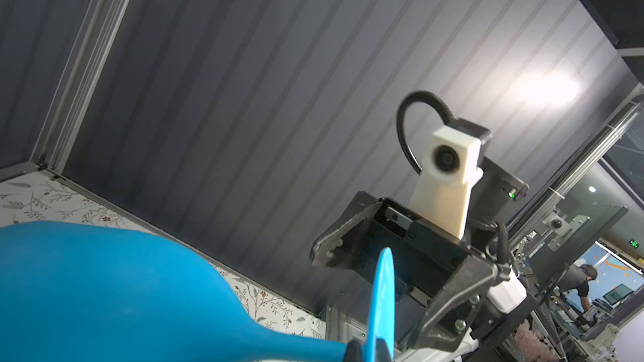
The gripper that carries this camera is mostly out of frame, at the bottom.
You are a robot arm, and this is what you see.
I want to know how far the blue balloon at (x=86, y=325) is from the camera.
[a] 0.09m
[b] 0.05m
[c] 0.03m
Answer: a
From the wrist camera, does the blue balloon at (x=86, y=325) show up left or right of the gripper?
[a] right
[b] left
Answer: b
